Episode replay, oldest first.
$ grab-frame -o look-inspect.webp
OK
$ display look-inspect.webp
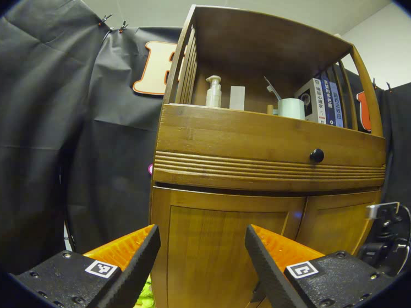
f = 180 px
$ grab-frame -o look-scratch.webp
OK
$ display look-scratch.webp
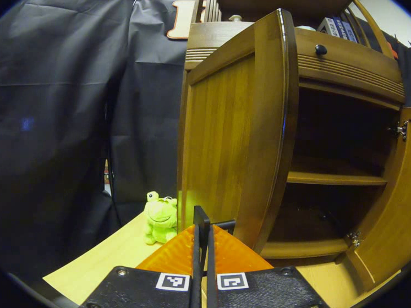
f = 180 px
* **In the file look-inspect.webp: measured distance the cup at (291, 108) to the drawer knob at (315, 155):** 22.2 cm.
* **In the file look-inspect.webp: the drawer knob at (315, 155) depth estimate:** 26.1 cm.
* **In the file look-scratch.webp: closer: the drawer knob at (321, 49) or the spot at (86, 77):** The drawer knob at (321, 49).
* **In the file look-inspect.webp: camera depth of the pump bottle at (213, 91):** 49.4 cm.
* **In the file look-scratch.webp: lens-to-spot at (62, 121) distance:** 40.2 cm.
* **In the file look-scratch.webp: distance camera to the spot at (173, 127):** 67.8 cm.
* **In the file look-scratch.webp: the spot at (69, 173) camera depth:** 45.5 cm.
